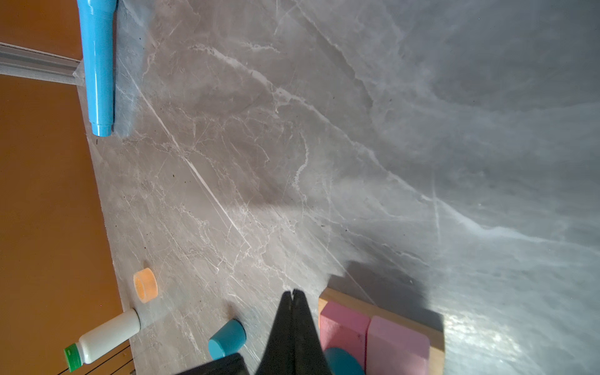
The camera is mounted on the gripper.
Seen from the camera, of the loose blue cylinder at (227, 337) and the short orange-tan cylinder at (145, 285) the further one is the short orange-tan cylinder.
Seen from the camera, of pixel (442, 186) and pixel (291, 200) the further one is pixel (291, 200).
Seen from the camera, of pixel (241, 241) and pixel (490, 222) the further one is pixel (241, 241).
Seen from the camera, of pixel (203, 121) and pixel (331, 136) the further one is pixel (203, 121).
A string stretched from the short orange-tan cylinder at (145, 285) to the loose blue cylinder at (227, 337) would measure 230 mm.
